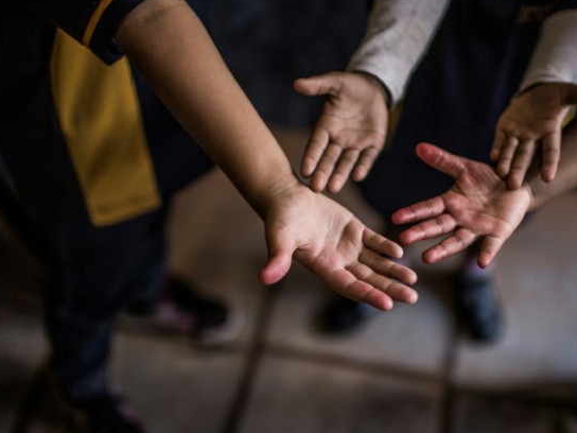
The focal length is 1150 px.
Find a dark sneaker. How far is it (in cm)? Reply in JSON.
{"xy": [187, 314], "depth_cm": 185.2}
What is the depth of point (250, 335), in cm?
186.2
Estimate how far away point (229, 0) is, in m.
1.883
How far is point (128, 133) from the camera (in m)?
1.347
